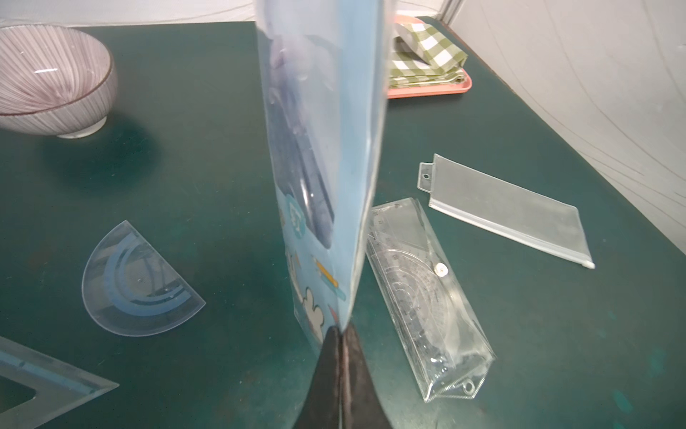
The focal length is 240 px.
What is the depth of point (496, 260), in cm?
28.4
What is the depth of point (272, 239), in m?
0.24
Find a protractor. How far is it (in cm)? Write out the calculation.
Pixel: (137, 286)
Edges: (92, 252), (168, 329)
Size in the image = sqrt((168 - 92)^2 + (329 - 252)^2) = 108 px
Real size ≈ 9.2 cm
Distance from the camera = focal length * real size / size in the image = 240 * 9.2 / 108 = 20.4 cm
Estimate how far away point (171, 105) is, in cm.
29.0
